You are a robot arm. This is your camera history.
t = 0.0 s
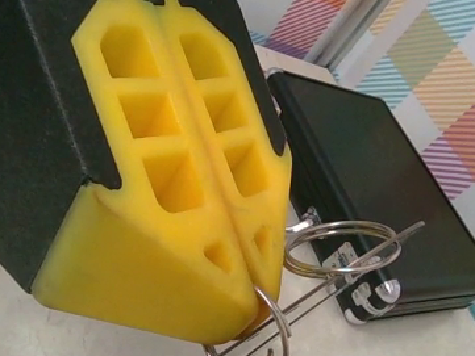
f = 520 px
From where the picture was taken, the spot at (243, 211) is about 3.9 inches away.
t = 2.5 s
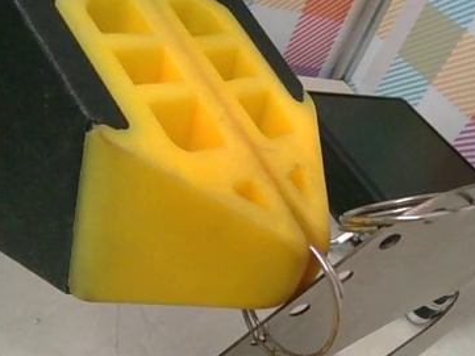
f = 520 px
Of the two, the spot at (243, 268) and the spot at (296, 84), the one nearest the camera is the spot at (243, 268).
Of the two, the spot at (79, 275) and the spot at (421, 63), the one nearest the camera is the spot at (79, 275).
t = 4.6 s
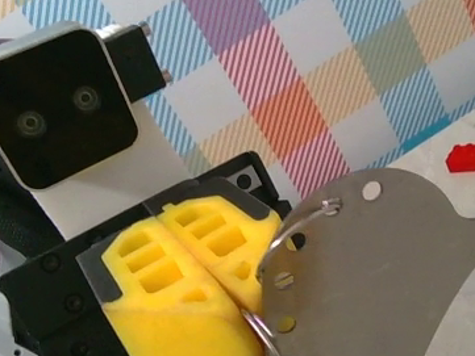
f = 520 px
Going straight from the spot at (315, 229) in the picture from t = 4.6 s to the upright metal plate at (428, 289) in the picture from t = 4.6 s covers 1.2 inches.
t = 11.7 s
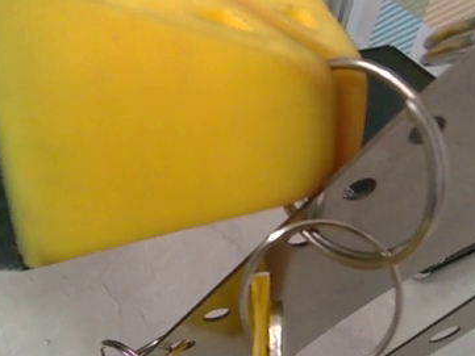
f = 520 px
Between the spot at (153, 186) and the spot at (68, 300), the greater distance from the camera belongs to the spot at (68, 300).
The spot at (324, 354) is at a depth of 15.7 inches.
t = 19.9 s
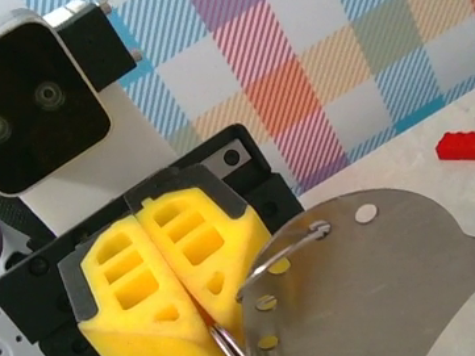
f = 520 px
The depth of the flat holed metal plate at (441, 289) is 4.1 inches.
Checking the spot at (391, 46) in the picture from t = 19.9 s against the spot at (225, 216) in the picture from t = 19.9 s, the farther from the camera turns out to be the spot at (391, 46) in the picture from t = 19.9 s.
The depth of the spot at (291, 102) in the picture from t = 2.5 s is 4.0 inches.
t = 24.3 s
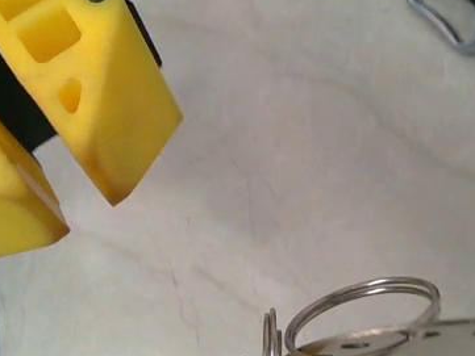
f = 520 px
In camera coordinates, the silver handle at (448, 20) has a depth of 18.1 inches.
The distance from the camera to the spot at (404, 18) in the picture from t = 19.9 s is 29.1 inches.
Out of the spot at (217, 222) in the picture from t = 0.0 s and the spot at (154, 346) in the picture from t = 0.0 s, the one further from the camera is the spot at (154, 346) in the picture from t = 0.0 s.
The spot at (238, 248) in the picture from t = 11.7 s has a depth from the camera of 18.7 inches.
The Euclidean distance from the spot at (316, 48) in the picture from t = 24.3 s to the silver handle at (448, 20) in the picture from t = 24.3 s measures 4.7 inches.
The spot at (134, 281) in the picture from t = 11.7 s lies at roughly 17.1 inches from the camera.
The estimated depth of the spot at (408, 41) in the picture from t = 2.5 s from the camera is 31.2 inches.
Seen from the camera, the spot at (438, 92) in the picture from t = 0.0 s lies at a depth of 28.4 inches.
